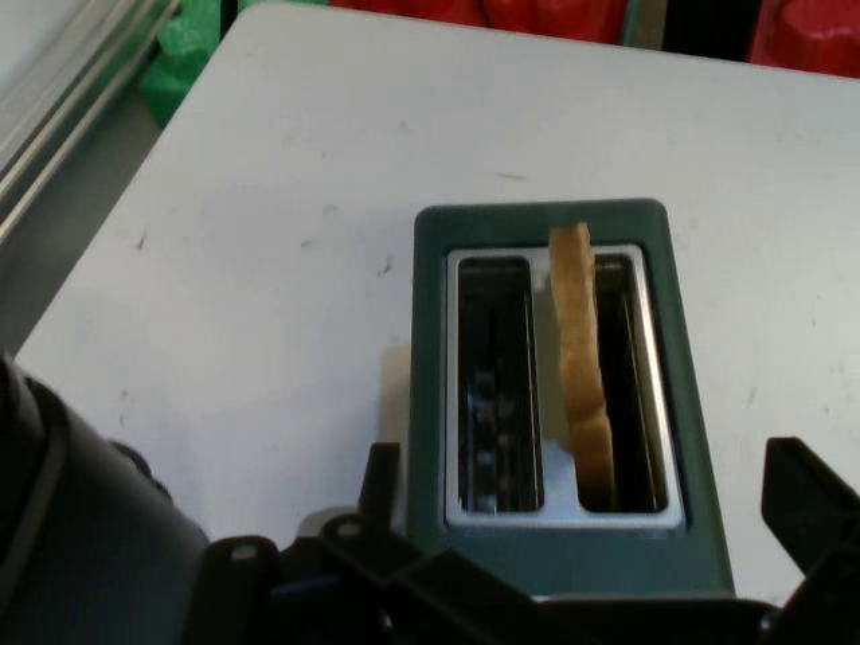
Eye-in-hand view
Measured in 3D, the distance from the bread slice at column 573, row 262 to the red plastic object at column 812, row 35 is 0.569 m.
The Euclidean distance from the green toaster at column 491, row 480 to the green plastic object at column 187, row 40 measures 0.637 m.
